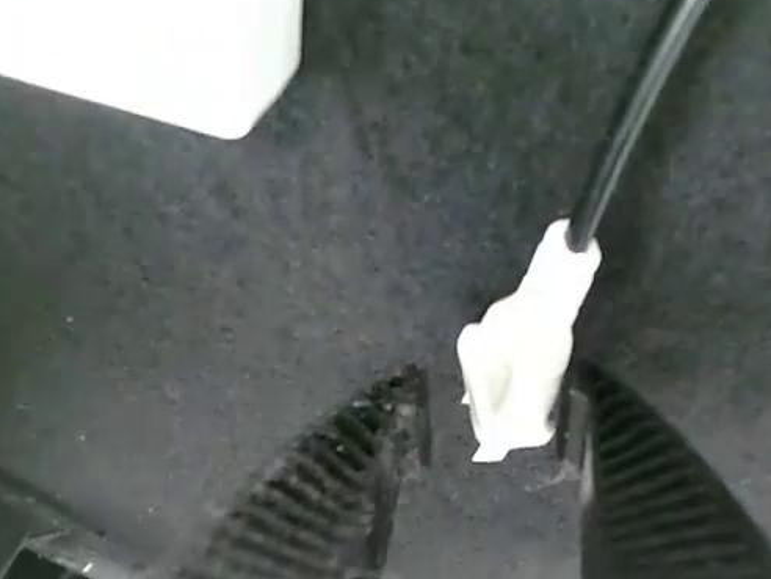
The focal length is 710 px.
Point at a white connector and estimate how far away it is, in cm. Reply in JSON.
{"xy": [513, 353], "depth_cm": 11.9}
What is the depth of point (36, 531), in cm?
22.3
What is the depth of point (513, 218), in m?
0.115
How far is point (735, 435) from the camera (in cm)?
14.4
